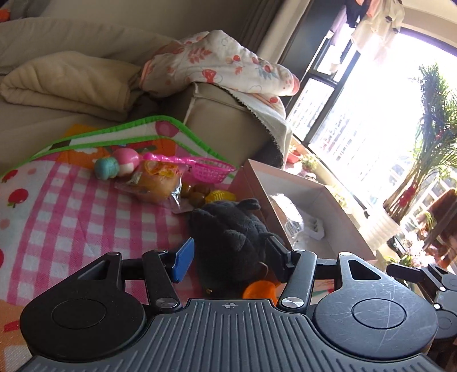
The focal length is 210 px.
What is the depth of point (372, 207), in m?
1.911
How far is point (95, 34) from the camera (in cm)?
58.9
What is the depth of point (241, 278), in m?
0.198
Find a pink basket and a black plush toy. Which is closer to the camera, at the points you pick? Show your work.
Pink basket: at (208, 171), depth: about 32.8 cm
Black plush toy: at (229, 237), depth: about 18.0 cm
Comparison: 18.0 < 32.8
Closer to the camera: black plush toy
